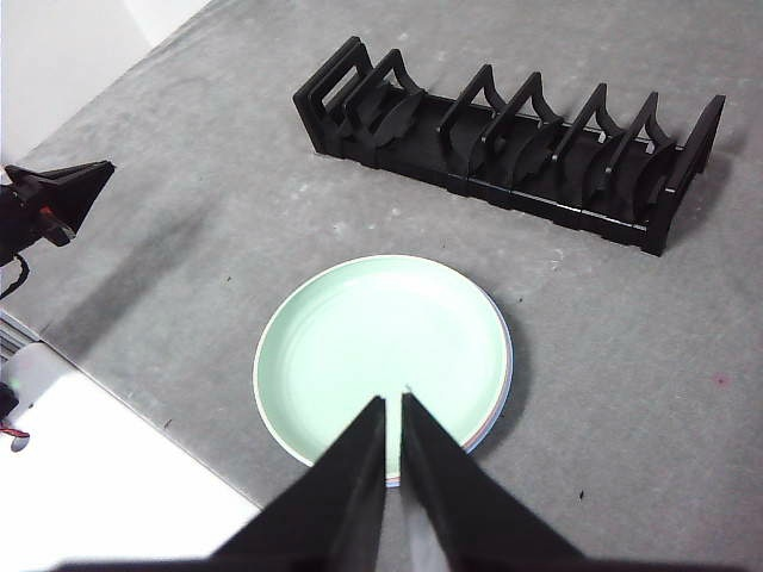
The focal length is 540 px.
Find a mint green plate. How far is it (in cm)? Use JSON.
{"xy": [385, 327], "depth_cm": 47.3}
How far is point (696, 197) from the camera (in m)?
0.485
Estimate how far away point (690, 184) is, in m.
0.495
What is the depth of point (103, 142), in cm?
77.5
